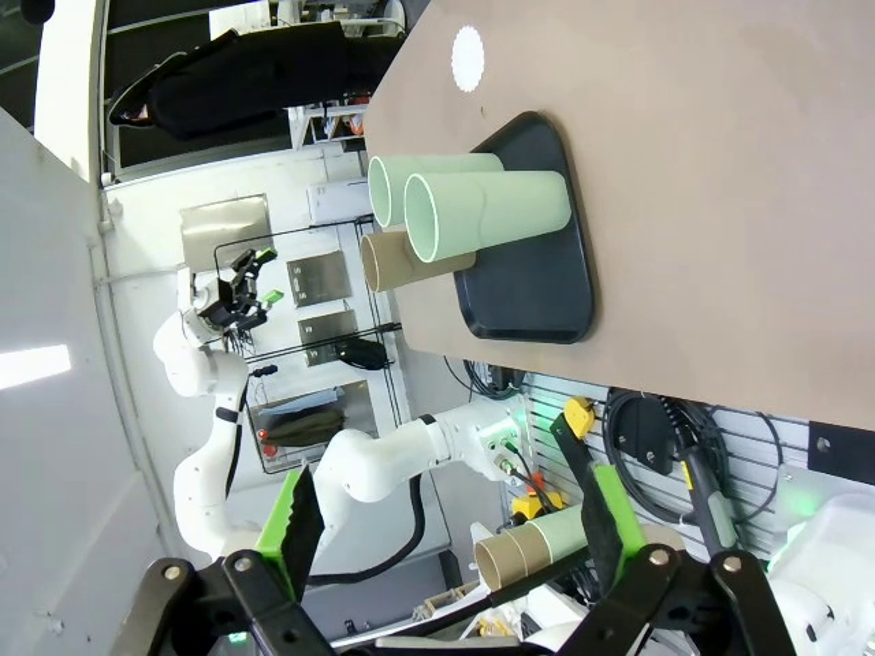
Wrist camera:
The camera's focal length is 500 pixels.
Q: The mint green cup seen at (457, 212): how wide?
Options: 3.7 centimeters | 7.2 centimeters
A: 7.2 centimeters
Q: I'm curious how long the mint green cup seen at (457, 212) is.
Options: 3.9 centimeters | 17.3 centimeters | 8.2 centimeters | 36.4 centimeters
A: 17.3 centimeters
